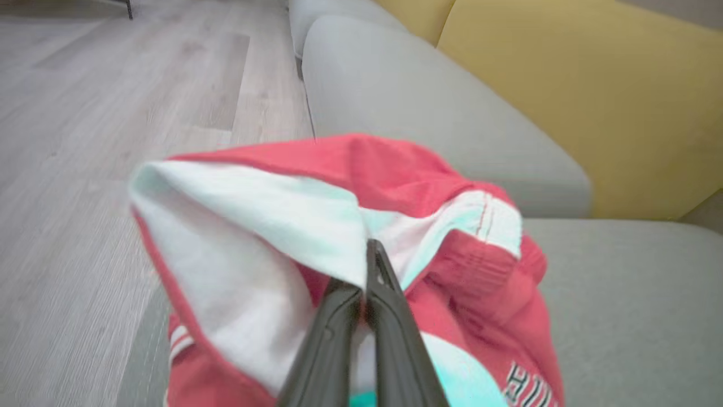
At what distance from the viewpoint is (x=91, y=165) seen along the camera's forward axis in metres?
0.729

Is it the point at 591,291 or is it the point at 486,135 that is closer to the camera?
the point at 591,291

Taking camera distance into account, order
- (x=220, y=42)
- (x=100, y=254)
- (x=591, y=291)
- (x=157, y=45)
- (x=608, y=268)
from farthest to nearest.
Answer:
(x=220, y=42)
(x=157, y=45)
(x=100, y=254)
(x=608, y=268)
(x=591, y=291)

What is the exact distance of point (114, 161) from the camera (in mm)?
759

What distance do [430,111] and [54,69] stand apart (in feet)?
4.594

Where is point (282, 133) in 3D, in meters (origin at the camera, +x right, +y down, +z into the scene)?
(-0.298, -0.266, 1.073)

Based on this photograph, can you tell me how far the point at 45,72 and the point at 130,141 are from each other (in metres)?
0.579

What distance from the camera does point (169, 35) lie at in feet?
4.960

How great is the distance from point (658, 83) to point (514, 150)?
0.334 m

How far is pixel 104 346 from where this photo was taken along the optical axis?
1.505 feet

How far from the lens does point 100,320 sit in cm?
48.3

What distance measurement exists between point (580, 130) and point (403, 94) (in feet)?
1.498

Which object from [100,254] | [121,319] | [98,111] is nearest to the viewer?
[121,319]

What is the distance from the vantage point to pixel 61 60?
1065mm

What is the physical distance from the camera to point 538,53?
2.709ft

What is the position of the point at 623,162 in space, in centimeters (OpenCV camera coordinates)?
(57.4, -9.2, 60.7)

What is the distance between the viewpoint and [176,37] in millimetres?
1518

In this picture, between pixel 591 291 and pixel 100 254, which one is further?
pixel 100 254

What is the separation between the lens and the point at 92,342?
45.6cm

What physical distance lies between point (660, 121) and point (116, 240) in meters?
1.165

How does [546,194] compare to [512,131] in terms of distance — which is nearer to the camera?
[546,194]

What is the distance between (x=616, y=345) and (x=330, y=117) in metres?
0.662

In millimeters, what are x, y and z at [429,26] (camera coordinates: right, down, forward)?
(338, -877, 1389)
